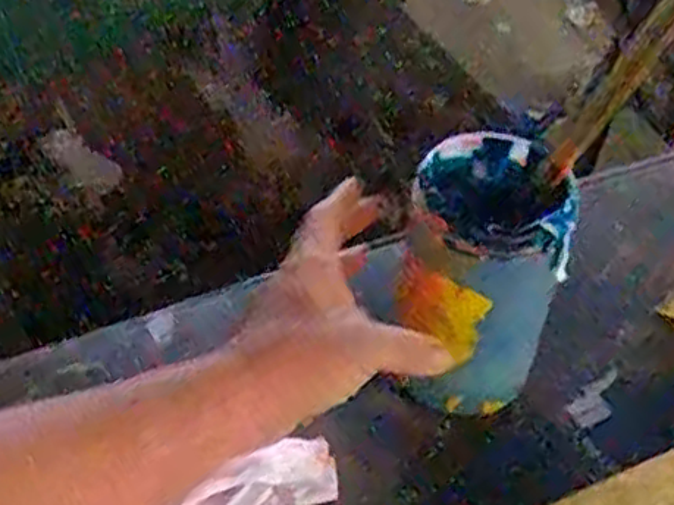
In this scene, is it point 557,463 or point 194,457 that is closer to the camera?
point 194,457

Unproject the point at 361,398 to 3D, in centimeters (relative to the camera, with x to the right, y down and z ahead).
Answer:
(1.6, 9.5, 58.0)

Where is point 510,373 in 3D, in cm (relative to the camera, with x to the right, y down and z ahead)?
(11.6, 8.1, 60.0)

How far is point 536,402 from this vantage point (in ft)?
1.994

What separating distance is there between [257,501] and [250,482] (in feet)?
0.038

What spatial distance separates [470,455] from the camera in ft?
1.976

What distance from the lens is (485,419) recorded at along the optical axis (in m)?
0.602

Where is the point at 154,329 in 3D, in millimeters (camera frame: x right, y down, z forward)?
(-135, 57, 655)

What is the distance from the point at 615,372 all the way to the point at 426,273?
0.625 ft

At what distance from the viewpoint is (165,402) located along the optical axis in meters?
0.435

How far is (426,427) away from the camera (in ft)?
1.952

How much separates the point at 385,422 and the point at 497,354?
8.7 cm

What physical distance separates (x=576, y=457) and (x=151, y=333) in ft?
1.024

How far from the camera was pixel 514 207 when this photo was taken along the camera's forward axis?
55.7 centimetres

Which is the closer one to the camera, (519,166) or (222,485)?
(222,485)

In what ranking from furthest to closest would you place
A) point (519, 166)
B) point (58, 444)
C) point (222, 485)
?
point (519, 166)
point (222, 485)
point (58, 444)

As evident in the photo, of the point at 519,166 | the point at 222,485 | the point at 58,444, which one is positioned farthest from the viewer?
the point at 519,166

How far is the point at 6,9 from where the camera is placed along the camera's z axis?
1.079 m

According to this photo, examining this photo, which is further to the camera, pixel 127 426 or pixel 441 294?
pixel 441 294

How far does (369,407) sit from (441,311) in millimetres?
88

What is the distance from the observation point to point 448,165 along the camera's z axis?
0.551 meters

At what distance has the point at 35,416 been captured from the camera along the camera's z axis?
0.409 meters

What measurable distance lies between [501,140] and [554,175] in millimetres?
47
